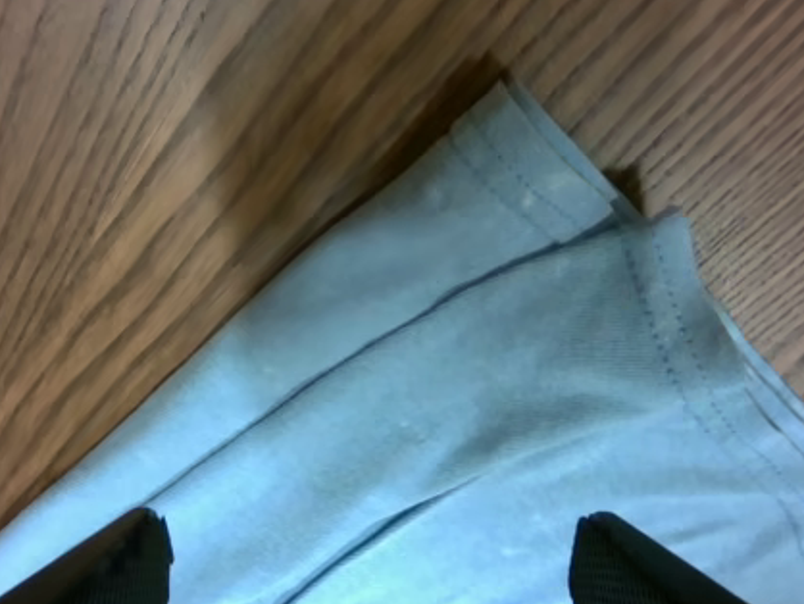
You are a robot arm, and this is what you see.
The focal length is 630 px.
left shift needed to align gripper with the grey garment at 487,376? (Y/N) N
Along the approach axis only, how far from the fingertips to the grey garment at 487,376? Give it in inches. Just the number. 3
